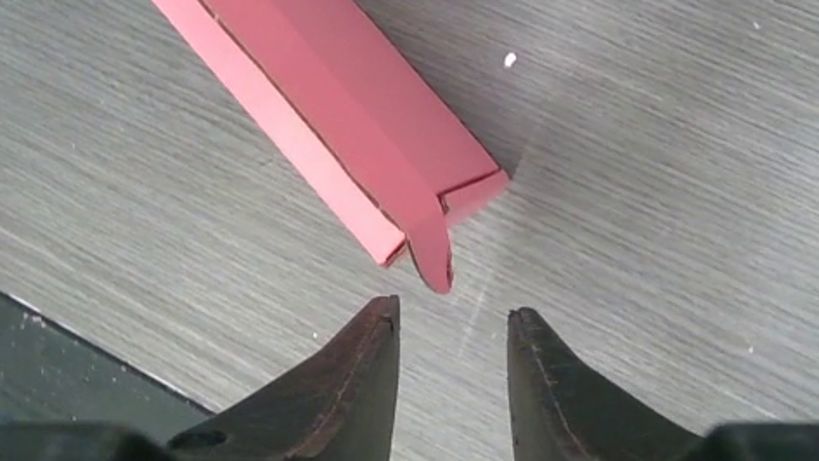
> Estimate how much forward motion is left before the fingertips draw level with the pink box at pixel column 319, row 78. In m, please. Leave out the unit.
0.065
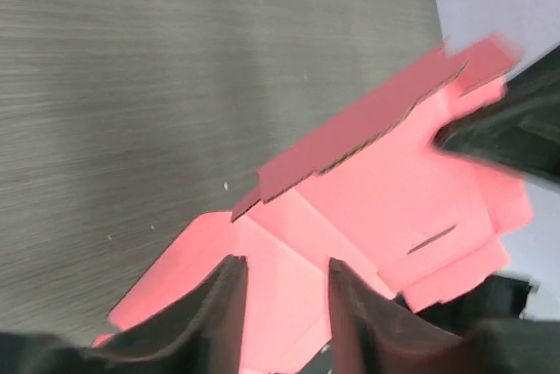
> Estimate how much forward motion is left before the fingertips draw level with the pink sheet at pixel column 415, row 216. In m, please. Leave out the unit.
0.061
